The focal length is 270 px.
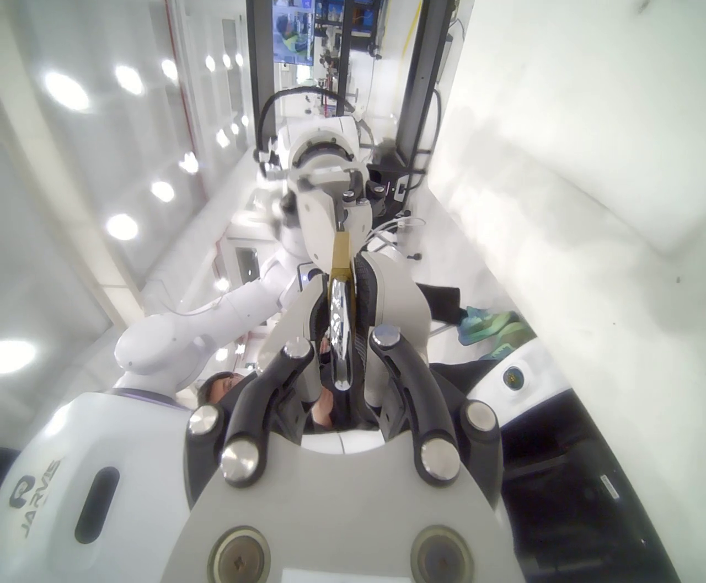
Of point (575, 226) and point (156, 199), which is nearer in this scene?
point (575, 226)

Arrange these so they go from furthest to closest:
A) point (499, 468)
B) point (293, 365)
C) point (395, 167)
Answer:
point (395, 167)
point (293, 365)
point (499, 468)

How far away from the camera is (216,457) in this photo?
65mm

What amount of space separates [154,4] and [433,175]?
5.206 m

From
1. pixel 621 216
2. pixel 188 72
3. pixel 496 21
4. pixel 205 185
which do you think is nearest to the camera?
pixel 621 216

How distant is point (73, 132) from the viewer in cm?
272.5

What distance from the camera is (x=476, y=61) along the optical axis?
317 millimetres

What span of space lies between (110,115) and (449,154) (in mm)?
4514

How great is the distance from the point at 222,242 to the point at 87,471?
541.4 cm

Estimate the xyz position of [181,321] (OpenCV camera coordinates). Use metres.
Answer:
(-0.293, 0.068, 0.457)

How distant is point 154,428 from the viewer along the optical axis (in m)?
0.305

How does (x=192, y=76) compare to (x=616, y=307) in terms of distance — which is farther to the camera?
(x=192, y=76)

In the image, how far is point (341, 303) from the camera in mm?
104

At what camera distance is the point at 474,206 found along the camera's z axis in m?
0.329

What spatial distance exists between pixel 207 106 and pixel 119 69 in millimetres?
1395

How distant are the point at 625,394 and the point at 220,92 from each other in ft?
19.624

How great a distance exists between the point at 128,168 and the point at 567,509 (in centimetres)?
497.2

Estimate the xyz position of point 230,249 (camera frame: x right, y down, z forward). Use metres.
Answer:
(-2.318, -0.645, 5.182)

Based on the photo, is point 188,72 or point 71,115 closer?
point 71,115

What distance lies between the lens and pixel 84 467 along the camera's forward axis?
0.807ft

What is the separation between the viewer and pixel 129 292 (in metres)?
3.535

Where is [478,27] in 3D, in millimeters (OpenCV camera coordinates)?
(164, -321, 310)

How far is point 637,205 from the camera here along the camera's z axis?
14.7 centimetres
